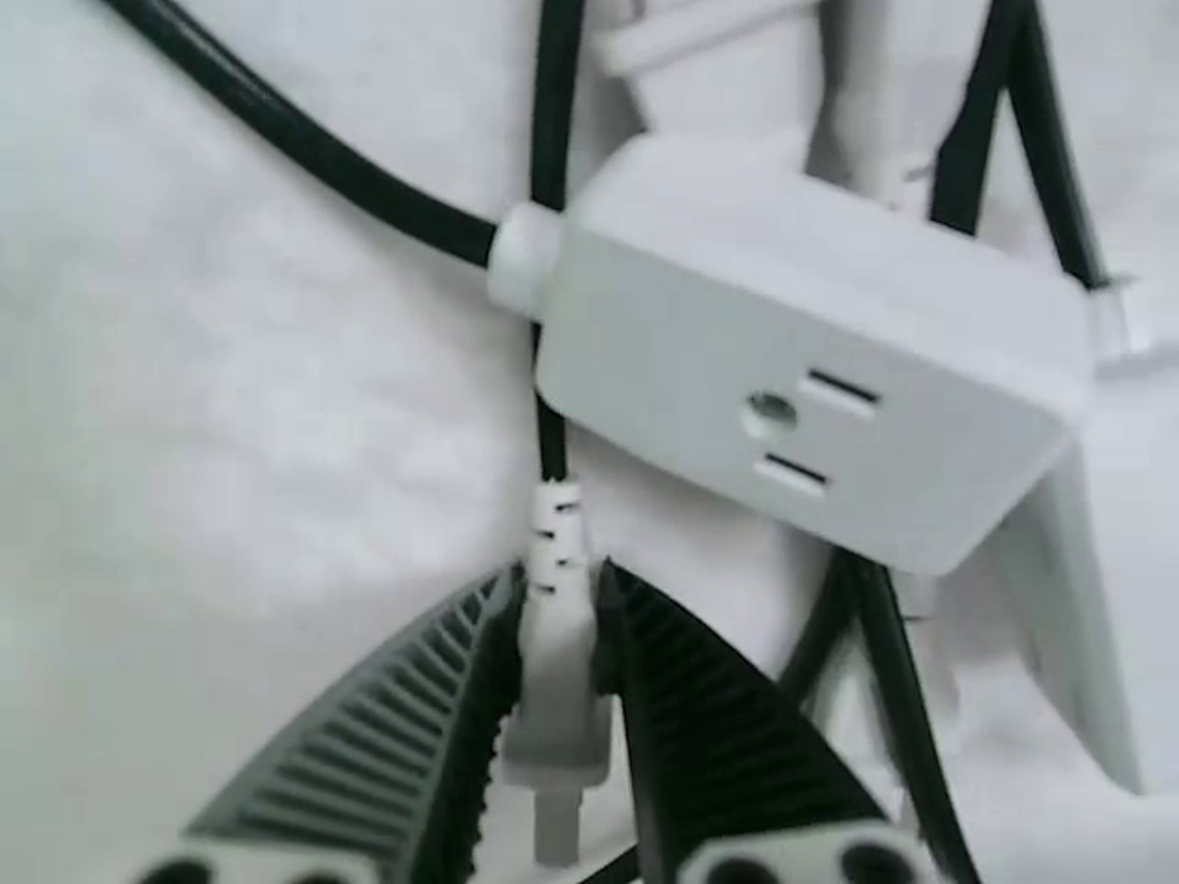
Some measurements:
1. What does the plug at pixel (817, 354) measure across, in inches? Just the number.
1.3
2. I'd like the distance from the camera to the plug at pixel (817, 354). I need it in inches. Just the number.
2.8
3. Need to know how long the plug at pixel (817, 354) is before moving on. I need it in inches. Just the number.
2.3
